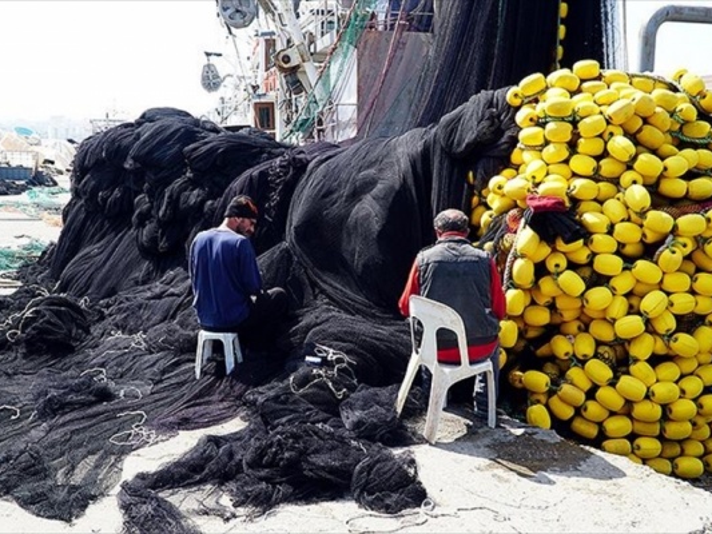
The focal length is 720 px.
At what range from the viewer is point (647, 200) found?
14.7 feet

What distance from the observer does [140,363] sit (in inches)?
222

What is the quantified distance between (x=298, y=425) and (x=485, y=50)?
3.98 m

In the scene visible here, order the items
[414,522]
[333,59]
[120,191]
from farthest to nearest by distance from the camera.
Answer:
[333,59]
[120,191]
[414,522]

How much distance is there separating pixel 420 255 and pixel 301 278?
201 cm

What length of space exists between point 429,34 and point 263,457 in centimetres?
698

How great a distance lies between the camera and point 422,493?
3.57 meters

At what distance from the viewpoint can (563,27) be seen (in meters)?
6.45

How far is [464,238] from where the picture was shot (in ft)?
14.5

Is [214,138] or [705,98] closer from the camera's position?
[705,98]

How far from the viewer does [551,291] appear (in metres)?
4.57

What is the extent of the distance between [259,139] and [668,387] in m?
5.17

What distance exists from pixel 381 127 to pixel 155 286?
137 inches

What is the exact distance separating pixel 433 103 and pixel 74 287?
4637 millimetres

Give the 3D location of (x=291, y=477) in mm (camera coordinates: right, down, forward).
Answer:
(-328, 1077, 3697)

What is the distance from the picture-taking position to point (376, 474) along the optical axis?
364 cm

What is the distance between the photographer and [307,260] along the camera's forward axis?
6.19m

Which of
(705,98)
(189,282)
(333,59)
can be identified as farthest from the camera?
(333,59)

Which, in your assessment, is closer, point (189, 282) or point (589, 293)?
point (589, 293)

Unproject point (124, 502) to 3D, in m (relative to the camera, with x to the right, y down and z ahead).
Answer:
(-1.11, 1.14, 3.48)

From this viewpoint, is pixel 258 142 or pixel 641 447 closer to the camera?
pixel 641 447

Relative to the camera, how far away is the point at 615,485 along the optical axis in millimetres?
3755

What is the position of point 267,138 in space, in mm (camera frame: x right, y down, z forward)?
(-1010, -1477, 8273)
